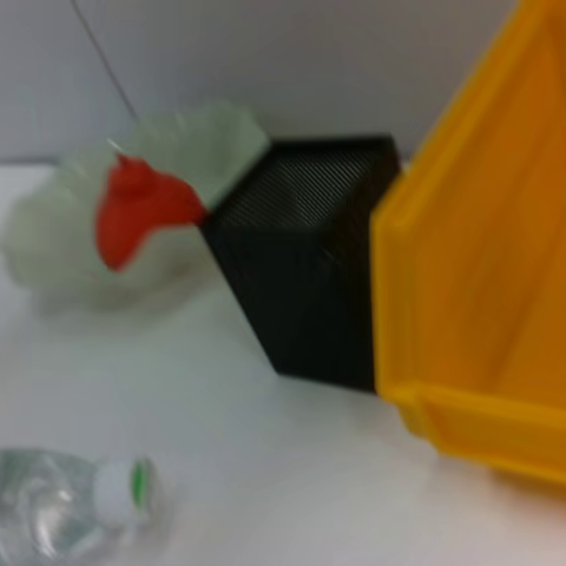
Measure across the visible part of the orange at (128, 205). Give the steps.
Physical size ≈ 6.6 cm
Edges: (95, 226), (176, 177)
Apparent size = √((176 − 95)² + (226 − 177)²) = 95 px
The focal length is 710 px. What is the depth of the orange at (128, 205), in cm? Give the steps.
Distance from the camera = focal length × physical size ÷ apparent size = 710 × 6.6 ÷ 95 = 49.3 cm
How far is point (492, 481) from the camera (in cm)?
30.1
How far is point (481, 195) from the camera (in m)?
0.31
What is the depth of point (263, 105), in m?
0.56
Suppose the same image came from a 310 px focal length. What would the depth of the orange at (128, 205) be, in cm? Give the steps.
Distance from the camera = focal length × physical size ÷ apparent size = 310 × 6.6 ÷ 95 = 21.5 cm
